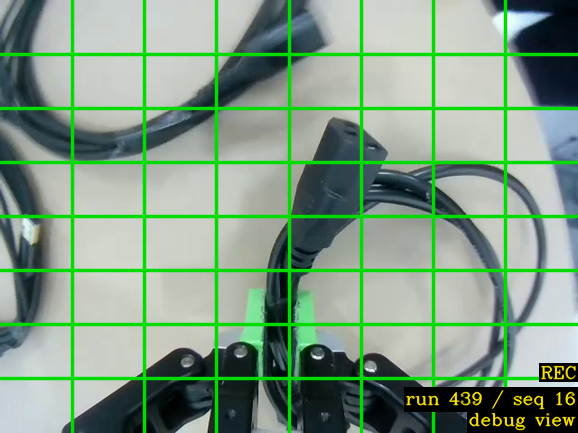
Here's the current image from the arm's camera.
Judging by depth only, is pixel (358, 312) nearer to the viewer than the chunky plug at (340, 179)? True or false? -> False
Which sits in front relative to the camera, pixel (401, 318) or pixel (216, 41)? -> Comparing pixel (401, 318) and pixel (216, 41), the smaller distance from the camera belongs to pixel (216, 41).
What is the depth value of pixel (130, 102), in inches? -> The z-distance from the camera to pixel (130, 102) is 5.3 inches.
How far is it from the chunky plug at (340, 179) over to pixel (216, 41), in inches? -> Measured in 3D, the distance from the chunky plug at (340, 179) to pixel (216, 41) is 3.6 inches.
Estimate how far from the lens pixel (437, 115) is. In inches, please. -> Pixel (437, 115) lies at roughly 5.7 inches from the camera.
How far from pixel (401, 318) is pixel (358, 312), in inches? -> The distance separating pixel (358, 312) and pixel (401, 318) is roughly 1.1 inches.
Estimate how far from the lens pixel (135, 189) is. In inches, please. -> The estimated depth of pixel (135, 189) from the camera is 5.8 inches.
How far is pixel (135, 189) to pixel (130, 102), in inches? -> The distance from pixel (135, 189) to pixel (130, 102) is 1.7 inches.
